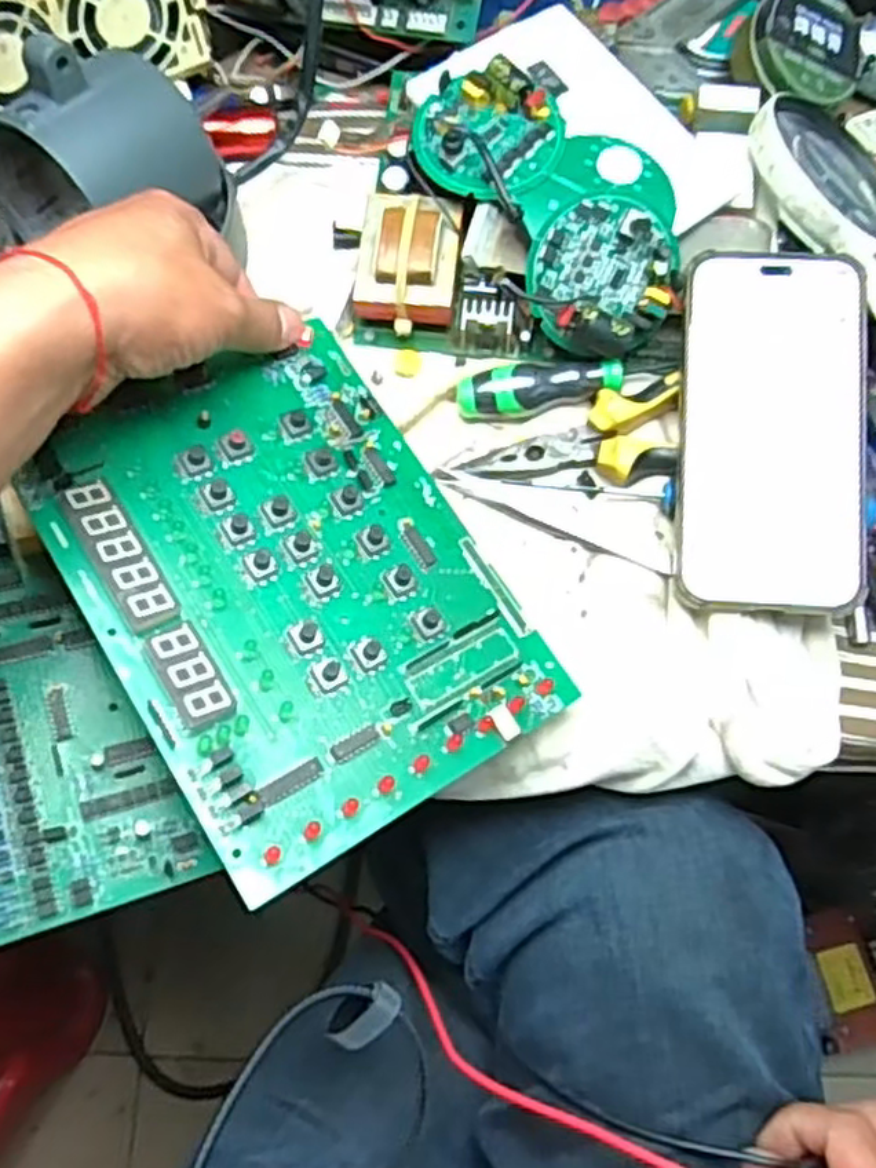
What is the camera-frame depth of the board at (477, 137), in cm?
42.6
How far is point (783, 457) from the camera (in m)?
0.40
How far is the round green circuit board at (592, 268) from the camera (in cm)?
41.5
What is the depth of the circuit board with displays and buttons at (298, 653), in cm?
36.8
